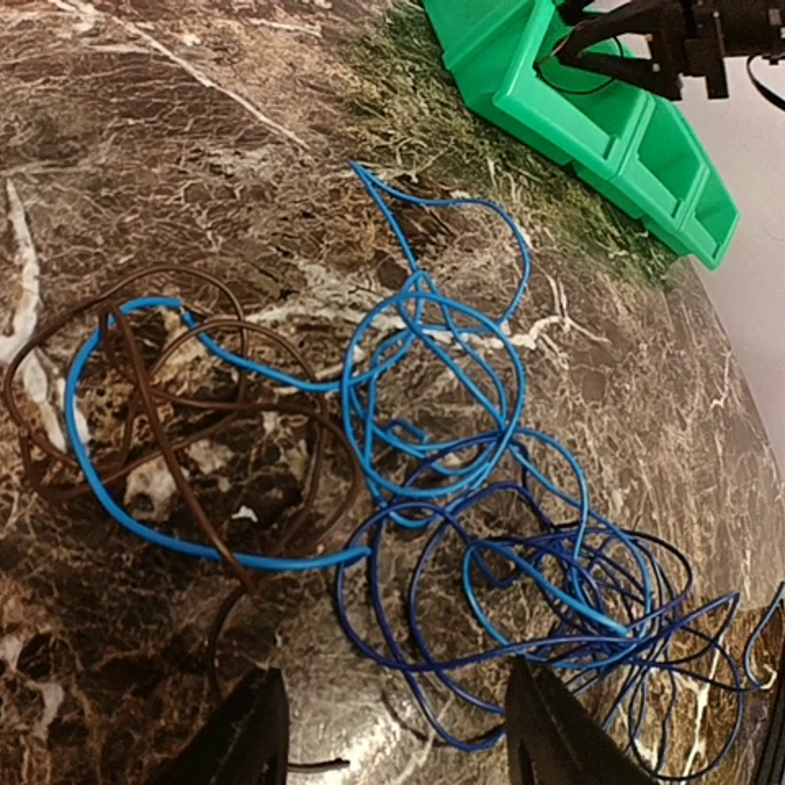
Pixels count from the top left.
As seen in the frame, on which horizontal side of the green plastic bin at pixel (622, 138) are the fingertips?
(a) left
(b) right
(a) left
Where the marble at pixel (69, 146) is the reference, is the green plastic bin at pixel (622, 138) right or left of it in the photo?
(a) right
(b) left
(a) right
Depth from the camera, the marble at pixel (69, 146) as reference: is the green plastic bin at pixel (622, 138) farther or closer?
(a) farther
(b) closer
(a) farther
